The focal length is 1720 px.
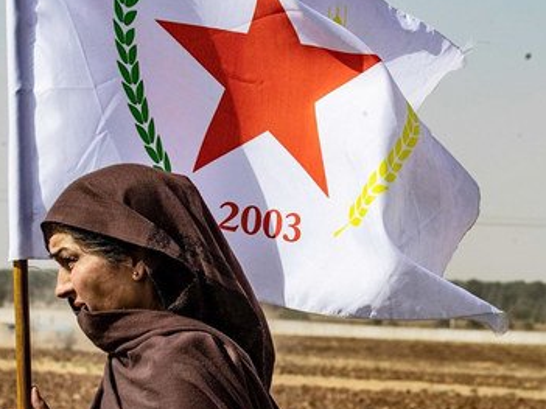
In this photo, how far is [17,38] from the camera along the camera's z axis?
14.4 ft

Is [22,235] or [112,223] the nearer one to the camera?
[112,223]

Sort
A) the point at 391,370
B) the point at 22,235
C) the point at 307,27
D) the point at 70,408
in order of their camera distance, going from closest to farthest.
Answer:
the point at 22,235 → the point at 307,27 → the point at 70,408 → the point at 391,370

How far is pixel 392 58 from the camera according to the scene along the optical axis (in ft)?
17.6

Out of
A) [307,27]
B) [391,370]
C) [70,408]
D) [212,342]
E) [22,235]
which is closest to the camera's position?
[212,342]

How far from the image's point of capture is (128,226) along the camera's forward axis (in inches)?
114

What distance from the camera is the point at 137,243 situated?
2881 millimetres

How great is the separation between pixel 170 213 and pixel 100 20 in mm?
1856

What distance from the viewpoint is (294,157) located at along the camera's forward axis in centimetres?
492

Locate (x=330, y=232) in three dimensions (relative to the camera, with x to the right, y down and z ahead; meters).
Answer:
(0.16, 0.08, 4.87)

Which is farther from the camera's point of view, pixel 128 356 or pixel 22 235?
pixel 22 235

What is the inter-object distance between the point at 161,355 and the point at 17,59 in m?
1.72

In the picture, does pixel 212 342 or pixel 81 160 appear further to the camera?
pixel 81 160

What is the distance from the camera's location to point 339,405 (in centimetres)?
2846

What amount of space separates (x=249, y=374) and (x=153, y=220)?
304mm

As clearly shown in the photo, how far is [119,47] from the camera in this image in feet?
15.3

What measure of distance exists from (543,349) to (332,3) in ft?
233

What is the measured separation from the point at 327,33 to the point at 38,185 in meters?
1.19

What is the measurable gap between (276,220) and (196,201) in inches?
75.9

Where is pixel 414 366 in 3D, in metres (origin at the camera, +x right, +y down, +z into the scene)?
(4.45, 5.09, 54.33)

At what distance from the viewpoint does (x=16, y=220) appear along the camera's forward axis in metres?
4.15

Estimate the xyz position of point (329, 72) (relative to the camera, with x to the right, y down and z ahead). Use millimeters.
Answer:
(167, -394, 5149)

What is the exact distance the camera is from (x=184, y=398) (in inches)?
110
